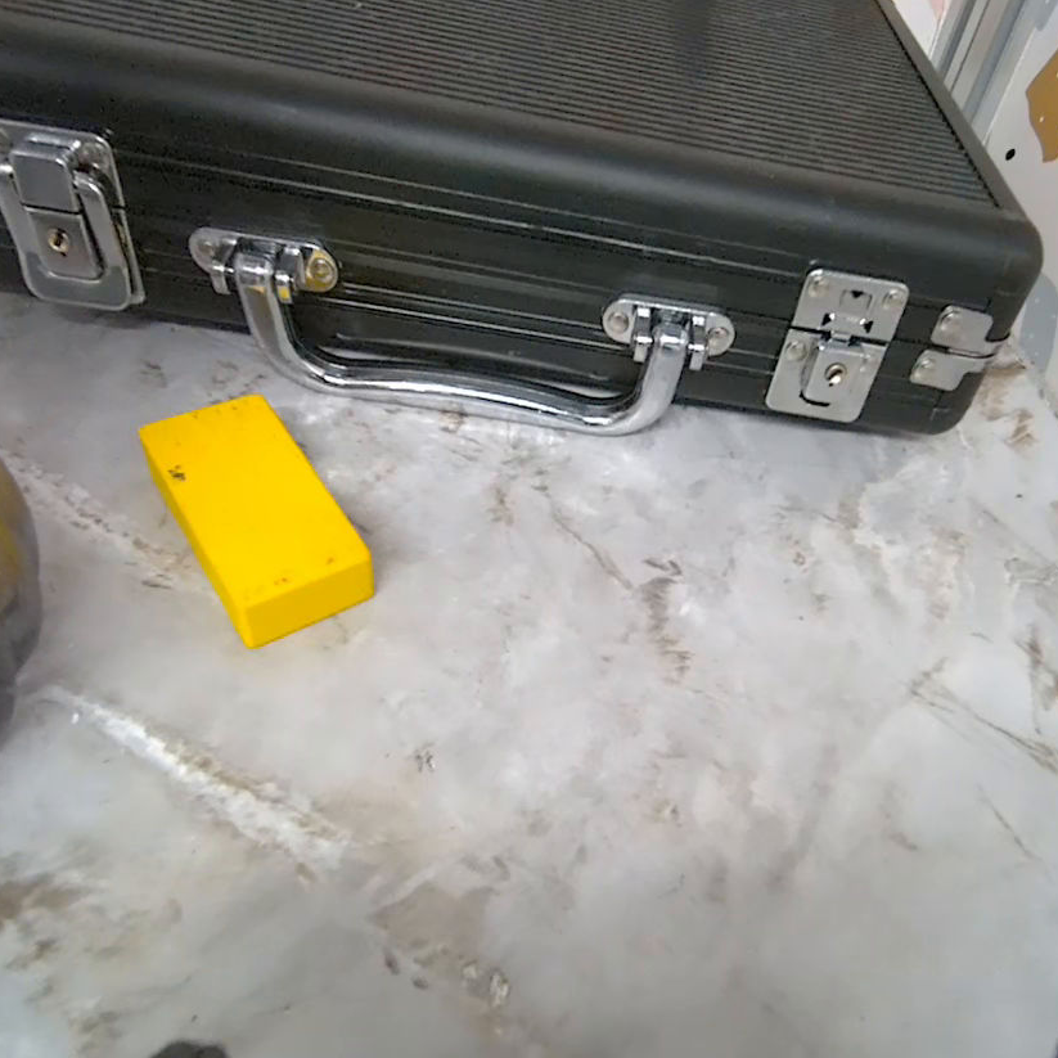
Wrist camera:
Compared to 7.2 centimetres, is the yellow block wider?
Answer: no
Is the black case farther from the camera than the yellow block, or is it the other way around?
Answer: the black case
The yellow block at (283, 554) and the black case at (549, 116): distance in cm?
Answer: around 12.1 centimetres
